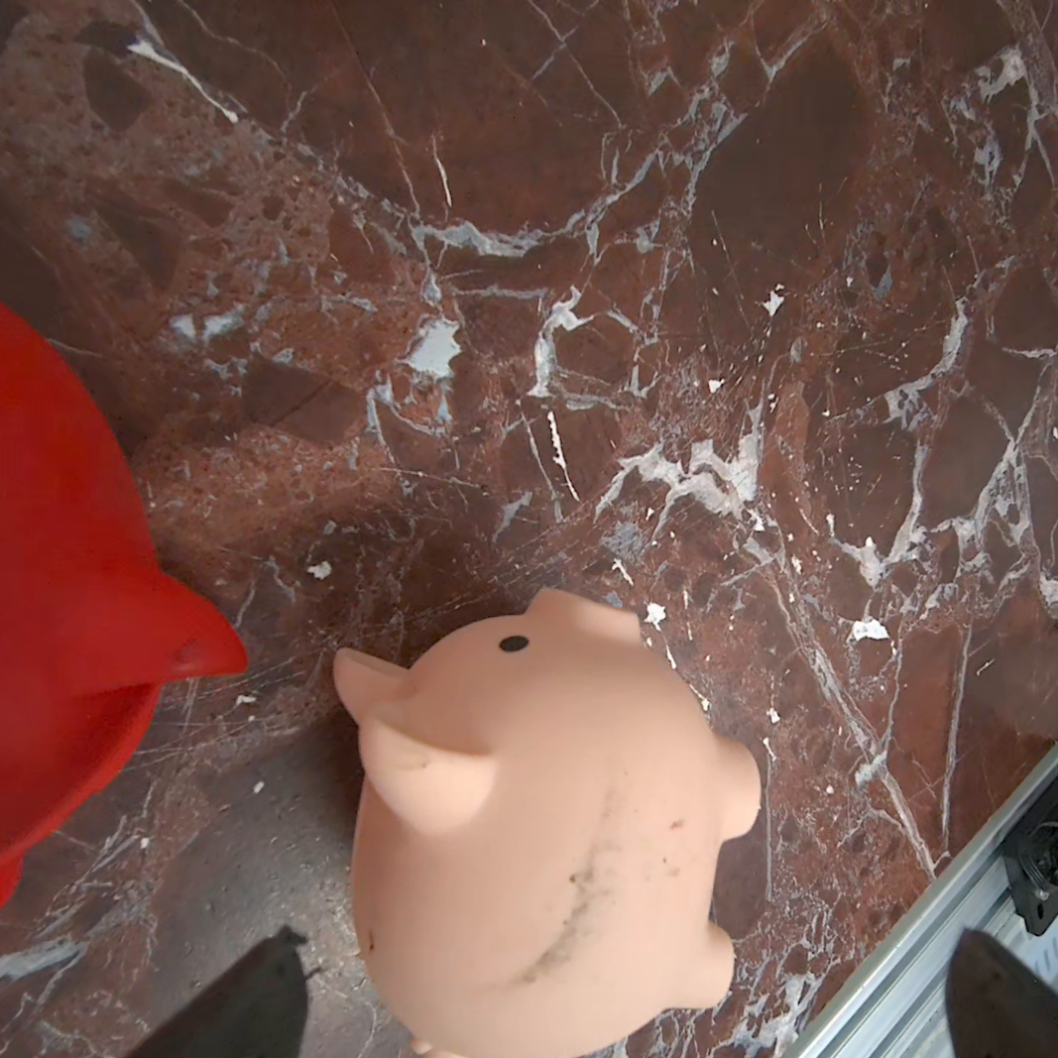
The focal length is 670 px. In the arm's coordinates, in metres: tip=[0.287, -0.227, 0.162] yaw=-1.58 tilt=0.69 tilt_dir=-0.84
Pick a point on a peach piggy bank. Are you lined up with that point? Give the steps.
Peach piggy bank: pixel (556, 795)
Spot straight below the gripper: (479, 832)
Offset right in the picture ≈ 0.016 m
Offset up in the picture ≈ 0.007 m
Picture right, in the arm's axes = (cos(yaw), sin(yaw)) = (cos(-1.58), sin(-1.58)) = (-0.009, -1.000)
Picture up, in the arm's axes = (-sin(yaw), cos(yaw)) = (1.000, -0.009)
Move = offset right × picture right + offset up × picture up = 0.016 × (-0.009, -1.000) + 0.007 × (1.000, -0.009) = (0.007, -0.016) m
Goal = tip + move = (0.287, -0.227) + (0.007, -0.016) = (0.294, -0.243) m
Distance to move = √(0.007² + (-0.016)²) = 0.017 m
Lined up (within 0.02 m)? 0.017 < 0.02, so yes
